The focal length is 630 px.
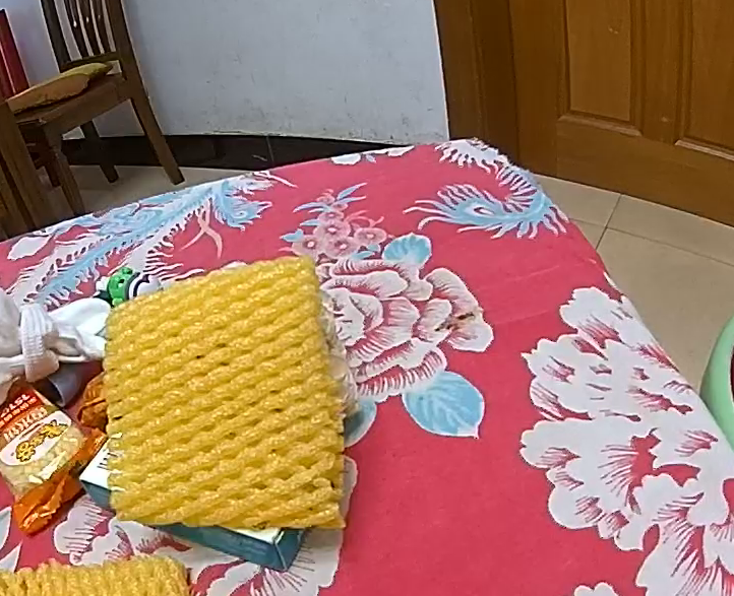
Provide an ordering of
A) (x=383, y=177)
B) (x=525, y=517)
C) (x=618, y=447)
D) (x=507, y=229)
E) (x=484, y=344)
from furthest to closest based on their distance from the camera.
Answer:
(x=383, y=177) > (x=507, y=229) > (x=484, y=344) > (x=618, y=447) > (x=525, y=517)

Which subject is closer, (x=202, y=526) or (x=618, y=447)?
(x=202, y=526)

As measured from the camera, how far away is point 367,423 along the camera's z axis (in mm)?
247

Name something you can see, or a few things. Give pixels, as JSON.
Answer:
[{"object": "large yellow foam net", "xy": [221, 400]}]

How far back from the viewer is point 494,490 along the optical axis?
214mm

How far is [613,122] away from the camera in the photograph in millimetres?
1487

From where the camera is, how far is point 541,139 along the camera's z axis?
1.62 metres

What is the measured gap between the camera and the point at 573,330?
28.5 centimetres

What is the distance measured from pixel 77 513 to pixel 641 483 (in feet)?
0.72

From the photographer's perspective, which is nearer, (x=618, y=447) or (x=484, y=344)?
(x=618, y=447)

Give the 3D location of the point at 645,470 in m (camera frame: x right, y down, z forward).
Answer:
(0.107, 0.059, 0.214)

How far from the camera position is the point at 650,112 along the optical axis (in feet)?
4.65

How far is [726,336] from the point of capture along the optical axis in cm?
30.3

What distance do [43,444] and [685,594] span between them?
25.0 cm

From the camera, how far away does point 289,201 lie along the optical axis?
43.2 cm

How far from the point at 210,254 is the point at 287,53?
1415mm

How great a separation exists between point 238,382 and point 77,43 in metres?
2.02

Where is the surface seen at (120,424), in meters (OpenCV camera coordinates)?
(-0.081, 0.040, 0.191)
